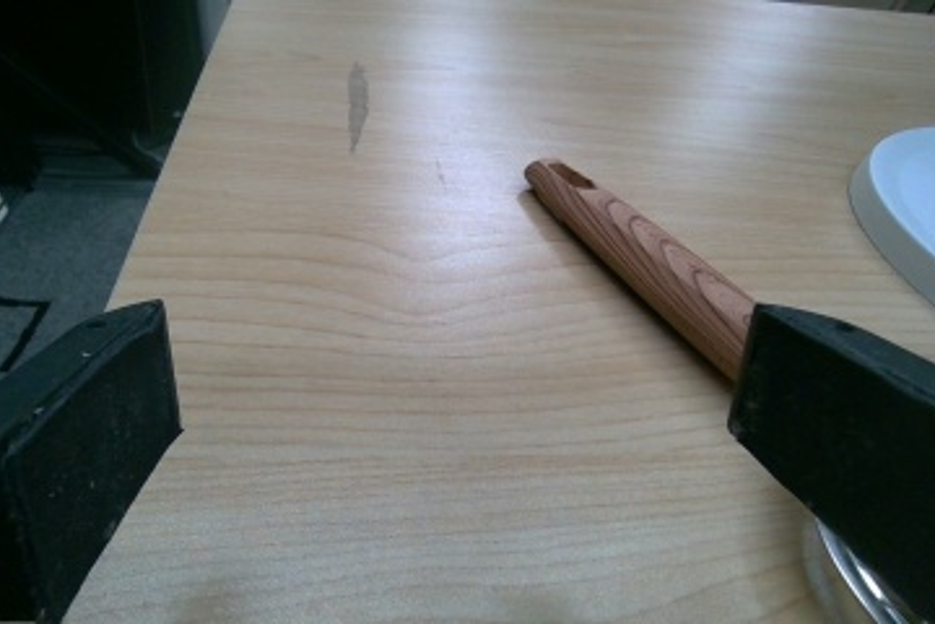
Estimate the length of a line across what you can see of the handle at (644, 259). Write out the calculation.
Real size ≈ 1.9 cm
Edges: (625, 279), (668, 234)
Size in pixels = √((668 - 625)² + (279 - 234)²) = 62 px
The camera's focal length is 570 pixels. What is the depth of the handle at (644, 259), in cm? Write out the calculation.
Distance from the camera = focal length × real size / size in pixels = 570 × 1.9 / 62 = 17.5 cm
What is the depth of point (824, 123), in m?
0.30
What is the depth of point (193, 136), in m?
0.23
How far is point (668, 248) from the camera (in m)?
0.17
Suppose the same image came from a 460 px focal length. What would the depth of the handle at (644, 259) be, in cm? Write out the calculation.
Distance from the camera = focal length × real size / size in pixels = 460 × 1.9 / 62 = 14.1 cm
